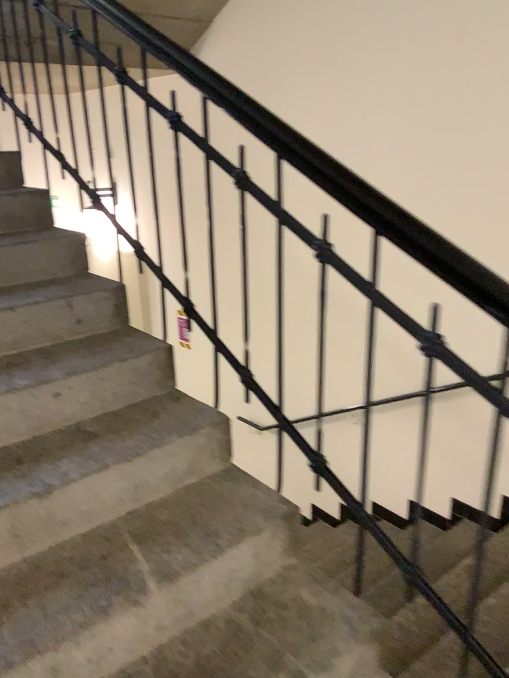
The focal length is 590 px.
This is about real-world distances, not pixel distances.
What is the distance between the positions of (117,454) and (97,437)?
0.36 feet

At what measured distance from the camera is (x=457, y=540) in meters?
3.30

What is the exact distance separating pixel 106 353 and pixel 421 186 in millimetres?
2145

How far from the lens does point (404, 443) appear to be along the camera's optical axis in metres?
3.75

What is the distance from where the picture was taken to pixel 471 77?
9.39 feet

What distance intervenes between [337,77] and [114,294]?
2220mm

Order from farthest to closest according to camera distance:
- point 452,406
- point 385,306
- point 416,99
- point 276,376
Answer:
point 452,406, point 416,99, point 276,376, point 385,306

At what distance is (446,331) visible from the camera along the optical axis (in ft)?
10.8

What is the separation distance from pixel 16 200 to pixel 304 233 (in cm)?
151

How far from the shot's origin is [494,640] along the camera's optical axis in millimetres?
2272

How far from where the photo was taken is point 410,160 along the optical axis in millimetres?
3243

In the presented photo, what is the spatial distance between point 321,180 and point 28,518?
1.04m

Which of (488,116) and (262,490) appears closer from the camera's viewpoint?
(262,490)

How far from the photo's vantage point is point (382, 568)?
304cm

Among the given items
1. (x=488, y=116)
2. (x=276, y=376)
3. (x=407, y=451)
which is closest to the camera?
(x=276, y=376)

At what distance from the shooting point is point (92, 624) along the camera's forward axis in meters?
1.25

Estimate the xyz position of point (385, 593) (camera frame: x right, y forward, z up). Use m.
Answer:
(0.62, 2.77, -1.20)

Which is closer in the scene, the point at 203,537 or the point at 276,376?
the point at 203,537

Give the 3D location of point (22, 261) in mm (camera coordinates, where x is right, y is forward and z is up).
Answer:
(-849, 2160, 283)

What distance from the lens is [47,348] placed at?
6.35 feet

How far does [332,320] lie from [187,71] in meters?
2.36

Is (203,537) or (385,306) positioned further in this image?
(203,537)

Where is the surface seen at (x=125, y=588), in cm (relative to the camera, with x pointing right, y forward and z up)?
(-28, 131, -55)
